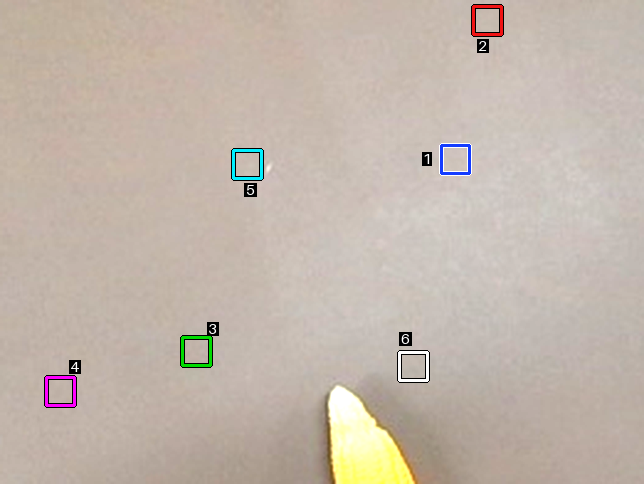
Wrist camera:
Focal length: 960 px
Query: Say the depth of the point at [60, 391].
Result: 55.1 cm.
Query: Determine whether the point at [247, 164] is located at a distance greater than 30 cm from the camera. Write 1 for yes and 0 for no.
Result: 1
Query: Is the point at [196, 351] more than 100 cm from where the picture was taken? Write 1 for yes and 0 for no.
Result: 0
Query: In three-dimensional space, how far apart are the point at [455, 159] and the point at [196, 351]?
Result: 18.5 cm.
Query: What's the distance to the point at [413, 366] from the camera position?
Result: 54.4 cm.
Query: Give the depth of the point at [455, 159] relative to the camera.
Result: 55.4 cm.
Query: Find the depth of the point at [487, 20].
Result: 56.1 cm.
